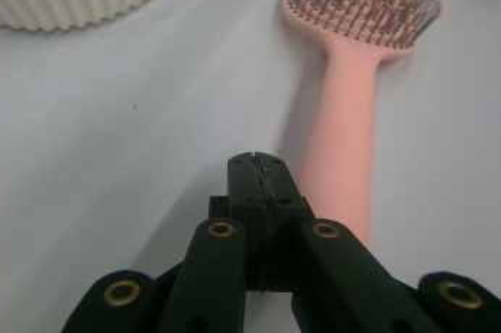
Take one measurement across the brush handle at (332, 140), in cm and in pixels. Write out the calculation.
True span ≈ 2.2 cm
Edges: (307, 139), (370, 143)
Span in pixels = √((370 - 307)² + (143 - 139)²) = 63 px
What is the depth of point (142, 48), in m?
0.152
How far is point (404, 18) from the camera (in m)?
0.153
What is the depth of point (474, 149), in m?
0.145
